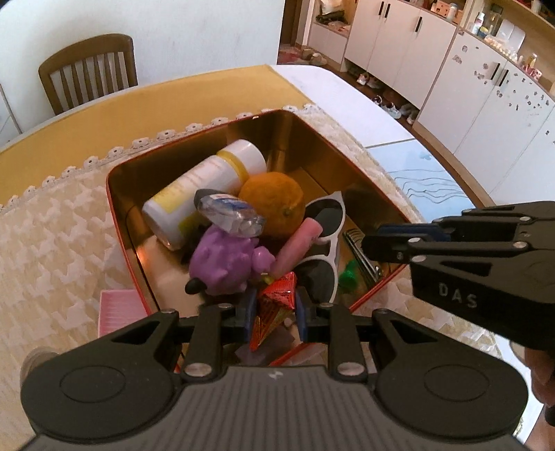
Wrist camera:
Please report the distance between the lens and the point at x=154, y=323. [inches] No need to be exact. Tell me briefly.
Estimated at 3 inches.

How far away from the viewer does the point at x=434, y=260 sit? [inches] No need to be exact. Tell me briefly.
It's roughly 4 inches from the lens.

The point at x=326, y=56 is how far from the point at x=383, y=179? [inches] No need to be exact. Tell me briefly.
Straight line: 106 inches.

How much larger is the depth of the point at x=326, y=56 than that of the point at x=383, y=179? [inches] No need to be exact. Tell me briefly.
My estimate is 77 inches.

